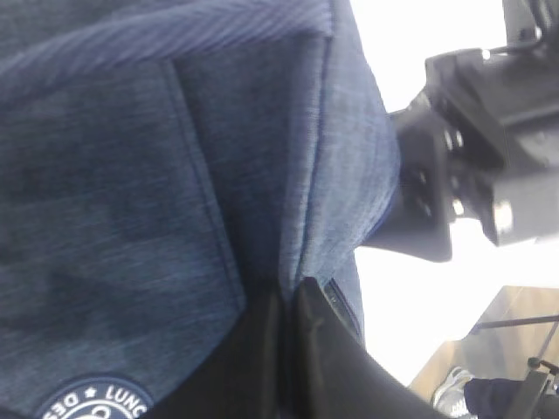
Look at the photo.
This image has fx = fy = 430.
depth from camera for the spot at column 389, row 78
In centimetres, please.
Approximately 44.8 centimetres
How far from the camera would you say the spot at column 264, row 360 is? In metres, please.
Approximately 0.078 metres
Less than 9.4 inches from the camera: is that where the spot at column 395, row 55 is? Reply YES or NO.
NO
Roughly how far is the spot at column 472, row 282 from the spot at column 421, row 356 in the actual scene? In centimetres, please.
Approximately 13.7 centimetres
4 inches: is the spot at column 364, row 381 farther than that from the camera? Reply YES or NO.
NO
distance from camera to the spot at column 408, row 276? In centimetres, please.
Approximately 44.6 centimetres
